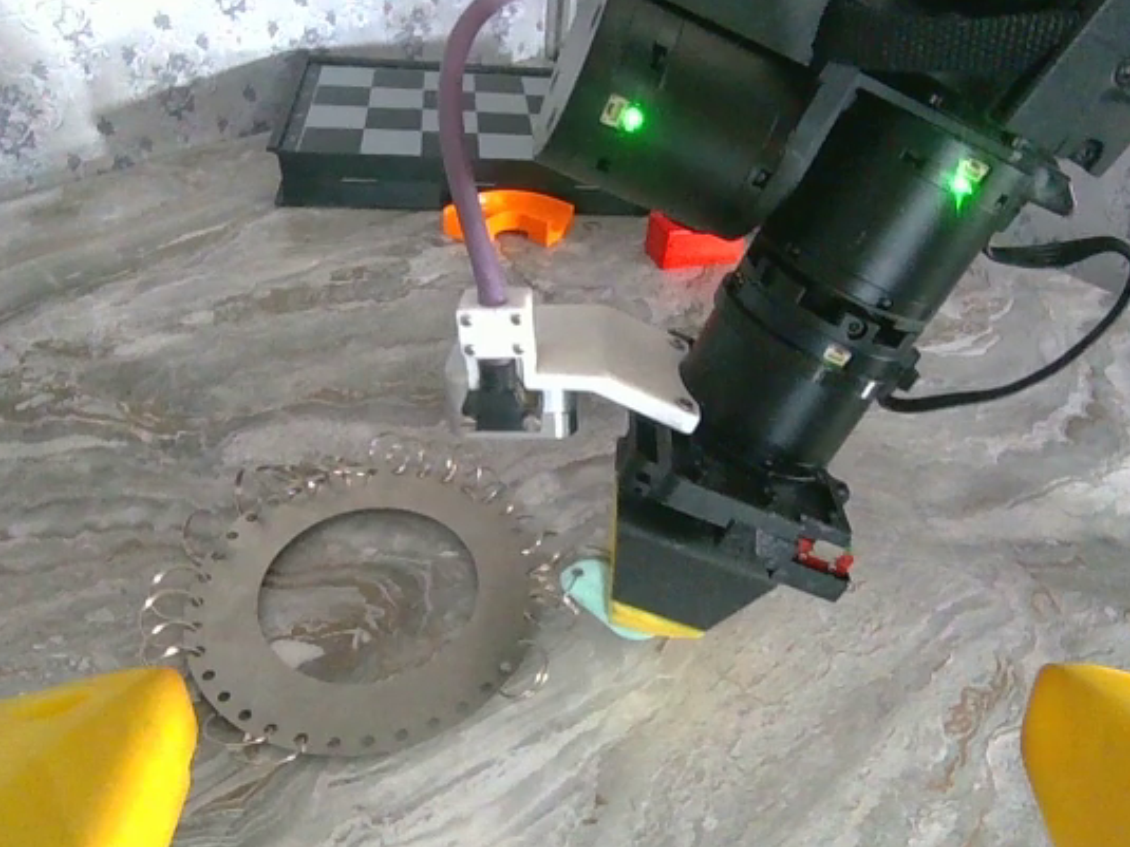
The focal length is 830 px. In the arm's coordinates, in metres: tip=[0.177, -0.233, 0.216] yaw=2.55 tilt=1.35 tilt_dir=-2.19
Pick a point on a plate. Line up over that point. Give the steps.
Plate: pixel (246, 636)
Going straight down, the gripper lands: below the picture
Gap right in the picture ≈ -0.115 m
Gap up in the picture ≈ 0.139 m
Picture right, in the arm's axes = (cos(yaw), sin(yaw)) = (cos(2.55), sin(2.55)) = (-0.830, 0.558)
Picture up, in the arm's axes = (-sin(yaw), cos(yaw)) = (-0.558, -0.830)
Move = gap right · picture right + gap up · picture up = -0.115 · (-0.830, 0.558) + 0.139 · (-0.558, -0.830) = (0.018, -0.180) m
New position = tip + move = (0.177, -0.233) + (0.018, -0.180) = (0.195, -0.413) m
Distance to move = √(0.018² + (-0.180)²) = 0.181 m
Already lined up (within 0.02 m)? 0.181 ≥ 0.02, so no
